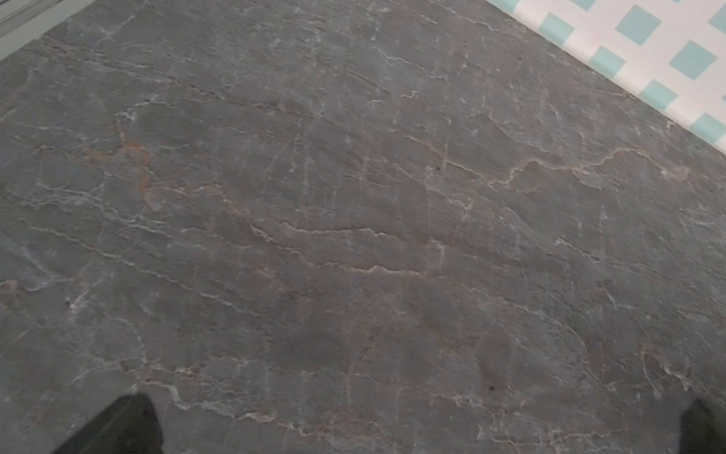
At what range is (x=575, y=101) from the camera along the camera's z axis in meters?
0.431

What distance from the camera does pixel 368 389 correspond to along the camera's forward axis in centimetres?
27.8

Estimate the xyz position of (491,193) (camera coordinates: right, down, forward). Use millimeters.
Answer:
(90, -23, 358)

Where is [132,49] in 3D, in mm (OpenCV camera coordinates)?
(-140, -104, 325)

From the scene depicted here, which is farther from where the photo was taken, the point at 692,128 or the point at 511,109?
the point at 692,128

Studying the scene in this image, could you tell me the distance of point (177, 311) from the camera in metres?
0.268

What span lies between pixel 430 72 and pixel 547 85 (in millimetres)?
110

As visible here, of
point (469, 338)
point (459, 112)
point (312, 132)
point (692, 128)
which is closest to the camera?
point (469, 338)

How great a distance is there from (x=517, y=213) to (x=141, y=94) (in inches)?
9.77

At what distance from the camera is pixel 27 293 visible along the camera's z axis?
25.4cm

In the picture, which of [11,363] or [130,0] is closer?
[11,363]

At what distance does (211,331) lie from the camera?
0.268 meters

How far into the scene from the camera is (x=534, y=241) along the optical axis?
350 millimetres

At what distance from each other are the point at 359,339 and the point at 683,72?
15.79 inches

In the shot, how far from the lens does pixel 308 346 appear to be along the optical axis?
278 millimetres

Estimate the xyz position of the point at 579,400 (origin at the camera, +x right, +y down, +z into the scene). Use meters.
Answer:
(0.124, 0.089, 0.308)

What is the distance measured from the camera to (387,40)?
397mm

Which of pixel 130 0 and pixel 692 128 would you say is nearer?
pixel 130 0

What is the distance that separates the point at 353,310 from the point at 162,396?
9.5 centimetres

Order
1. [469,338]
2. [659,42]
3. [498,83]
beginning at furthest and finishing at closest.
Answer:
[659,42], [498,83], [469,338]

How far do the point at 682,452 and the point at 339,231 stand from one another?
0.228m

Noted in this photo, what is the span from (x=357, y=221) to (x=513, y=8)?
12.13 inches

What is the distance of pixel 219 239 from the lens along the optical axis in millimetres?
289
